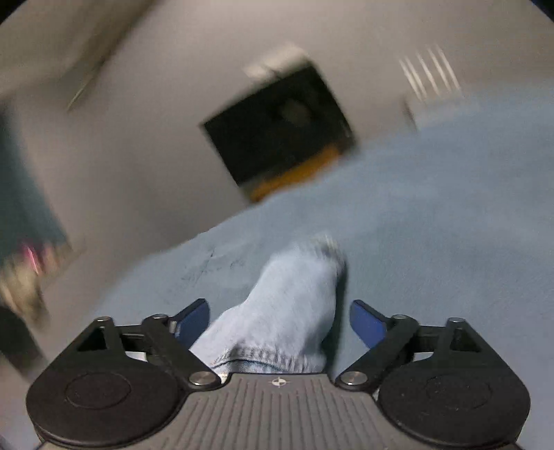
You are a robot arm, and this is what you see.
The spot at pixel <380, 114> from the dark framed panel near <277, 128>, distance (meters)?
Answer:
0.51 m
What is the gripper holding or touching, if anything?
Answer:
It seems to have a bunched piece of pale blue fabric between its fingers.
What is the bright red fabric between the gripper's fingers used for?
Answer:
The fabric is pale blue, not red.
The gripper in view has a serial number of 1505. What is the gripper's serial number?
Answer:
1505
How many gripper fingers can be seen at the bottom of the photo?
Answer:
Two
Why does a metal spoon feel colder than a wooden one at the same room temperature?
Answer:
Metal conducts heat away from your hand faster than wood does.
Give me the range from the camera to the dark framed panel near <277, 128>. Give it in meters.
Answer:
1.08 m
